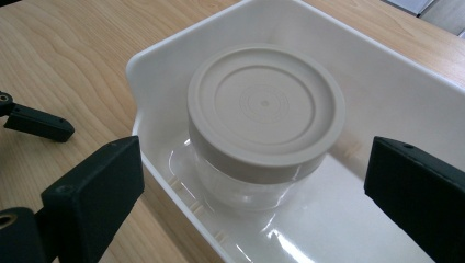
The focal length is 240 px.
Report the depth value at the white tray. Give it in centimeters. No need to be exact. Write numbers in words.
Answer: seventeen centimetres
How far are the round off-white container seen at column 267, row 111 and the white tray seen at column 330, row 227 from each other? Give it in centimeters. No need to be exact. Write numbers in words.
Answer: eleven centimetres
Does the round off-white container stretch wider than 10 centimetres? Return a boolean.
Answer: false
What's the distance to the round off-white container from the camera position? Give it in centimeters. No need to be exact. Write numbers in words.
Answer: twelve centimetres
